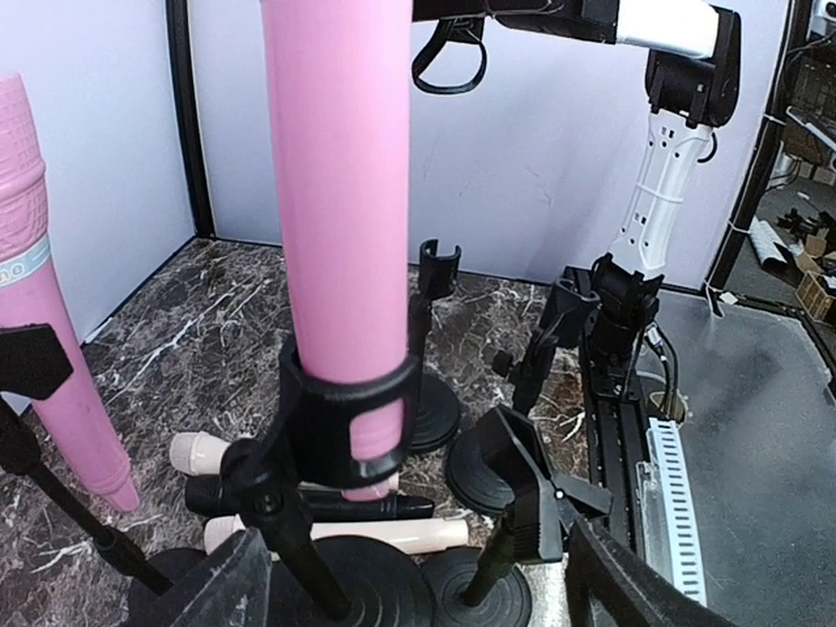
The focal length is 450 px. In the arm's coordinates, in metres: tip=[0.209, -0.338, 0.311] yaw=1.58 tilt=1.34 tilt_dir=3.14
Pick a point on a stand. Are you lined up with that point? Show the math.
Stand: at (439, 410)
Going straight down, the gripper lands: below the image
Error right in the image ≈ 0.042 m
Error up in the image ≈ 0.284 m
Image right, in the arm's axes = (cos(yaw), sin(yaw)) = (cos(1.58), sin(1.58)) = (-0.009, 1.000)
Image up, in the arm's axes = (-sin(yaw), cos(yaw)) = (-1.000, -0.009)
Move = error right * image right + error up * image up = 0.042 * (-0.009, 1.000) + 0.284 * (-1.000, -0.009) = (-0.284, 0.039) m
Goal = tip + move = (0.209, -0.338) + (-0.284, 0.039) = (-0.075, -0.299) m
Length of the move = sqrt((-0.284)^2 + 0.039^2) = 0.287 m
Lined up (within 0.02 m)? 0.287 >= 0.02, so no
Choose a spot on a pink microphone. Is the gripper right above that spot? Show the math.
Pink microphone: at (73, 417)
Going straight down, the gripper lands: below the image
Error right in the image ≈ -0.146 m
Error up in the image ≈ 0.055 m
Image right, in the arm's axes = (cos(yaw), sin(yaw)) = (cos(1.58), sin(1.58)) = (-0.009, 1.000)
Image up, in the arm's axes = (-sin(yaw), cos(yaw)) = (-1.000, -0.009)
Move = error right * image right + error up * image up = -0.146 * (-0.009, 1.000) + 0.055 * (-1.000, -0.009) = (-0.054, -0.146) m
Goal = tip + move = (0.209, -0.338) + (-0.054, -0.146) = (0.155, -0.484) m
Length of the move = sqrt((-0.054)^2 + (-0.146)^2) = 0.156 m
Lined up (within 0.02 m)? 0.156 >= 0.02, so no
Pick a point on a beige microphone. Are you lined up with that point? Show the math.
Beige microphone: at (434, 534)
Going straight down, the gripper lands: below the image
Error right in the image ≈ 0.030 m
Error up in the image ≈ 0.130 m
Image right, in the arm's axes = (cos(yaw), sin(yaw)) = (cos(1.58), sin(1.58)) = (-0.009, 1.000)
Image up, in the arm's axes = (-sin(yaw), cos(yaw)) = (-1.000, -0.009)
Move = error right * image right + error up * image up = 0.030 * (-0.009, 1.000) + 0.130 * (-1.000, -0.009) = (-0.130, 0.029) m
Goal = tip + move = (0.209, -0.338) + (-0.130, 0.029) = (0.079, -0.309) m
Length of the move = sqrt((-0.130)^2 + 0.029^2) = 0.133 m
Lined up (within 0.02 m)? 0.133 >= 0.02, so no
